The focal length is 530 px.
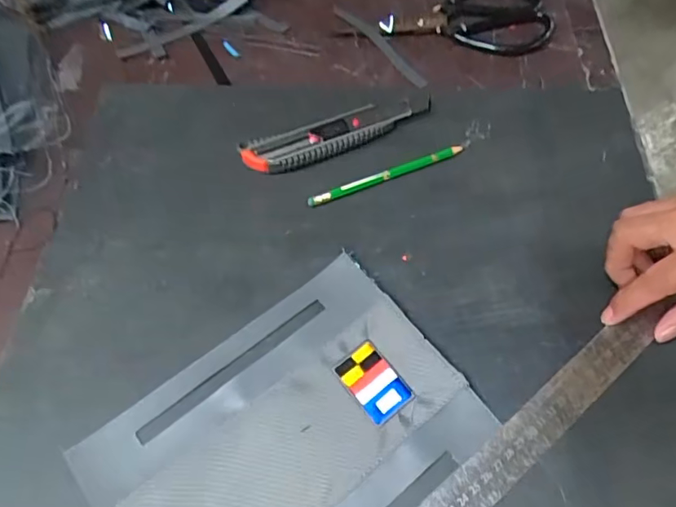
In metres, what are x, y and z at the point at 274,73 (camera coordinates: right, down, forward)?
(-0.061, -0.176, 0.526)

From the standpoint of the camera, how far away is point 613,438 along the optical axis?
32.4 cm

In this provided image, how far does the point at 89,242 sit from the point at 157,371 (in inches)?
5.01

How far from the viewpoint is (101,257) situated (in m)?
0.42

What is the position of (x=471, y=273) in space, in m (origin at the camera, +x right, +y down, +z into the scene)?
(0.100, 0.015, 0.390)

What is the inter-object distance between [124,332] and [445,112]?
0.32 meters

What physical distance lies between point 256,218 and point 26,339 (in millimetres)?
180

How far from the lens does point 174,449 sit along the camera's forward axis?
1.107ft

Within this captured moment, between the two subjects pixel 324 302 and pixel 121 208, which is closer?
pixel 324 302

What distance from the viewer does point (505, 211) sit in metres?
0.42

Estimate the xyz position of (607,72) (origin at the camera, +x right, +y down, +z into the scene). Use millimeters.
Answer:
(260, -174, 491)

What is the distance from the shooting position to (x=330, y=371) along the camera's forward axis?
1.158ft

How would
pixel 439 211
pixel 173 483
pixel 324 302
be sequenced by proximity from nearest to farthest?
1. pixel 173 483
2. pixel 324 302
3. pixel 439 211

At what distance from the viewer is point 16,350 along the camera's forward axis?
383 mm

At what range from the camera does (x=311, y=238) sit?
16.18 inches

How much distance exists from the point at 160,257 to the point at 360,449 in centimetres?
21.1

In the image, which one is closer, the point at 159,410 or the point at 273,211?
the point at 159,410

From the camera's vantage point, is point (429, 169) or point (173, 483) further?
point (429, 169)

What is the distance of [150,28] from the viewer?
0.57m

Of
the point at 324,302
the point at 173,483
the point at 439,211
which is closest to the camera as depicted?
the point at 173,483

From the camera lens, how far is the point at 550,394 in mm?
336

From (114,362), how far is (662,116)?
65.77 inches

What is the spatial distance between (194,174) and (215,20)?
0.21 m
